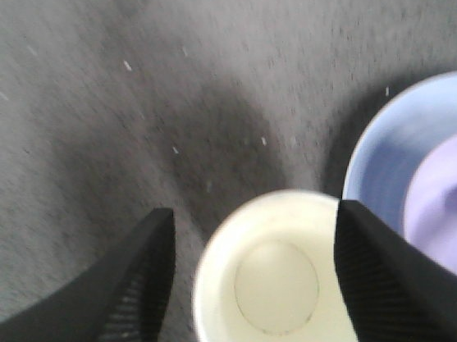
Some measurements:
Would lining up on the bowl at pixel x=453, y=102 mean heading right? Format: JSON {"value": true}
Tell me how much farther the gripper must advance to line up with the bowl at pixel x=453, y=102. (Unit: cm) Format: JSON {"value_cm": 19}
